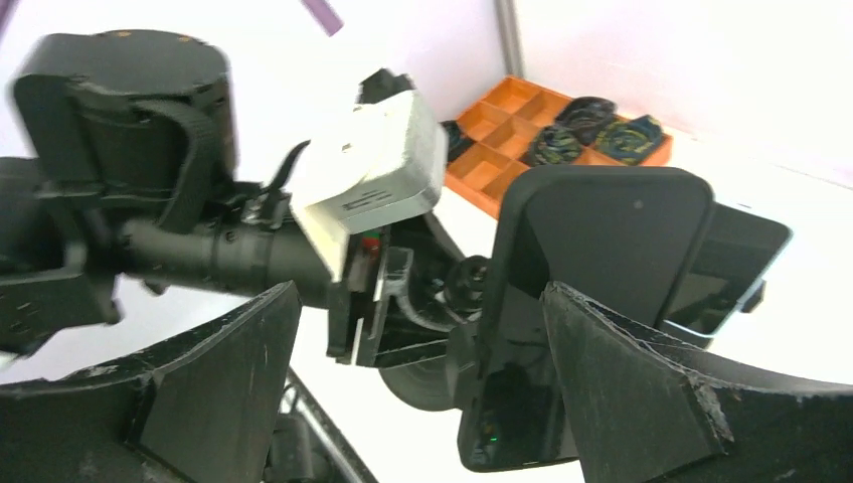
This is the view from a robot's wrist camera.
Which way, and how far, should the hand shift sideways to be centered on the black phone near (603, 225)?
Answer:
6.0 centimeters to the right, approximately.
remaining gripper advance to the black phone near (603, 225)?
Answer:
Roughly 1.3 centimeters.
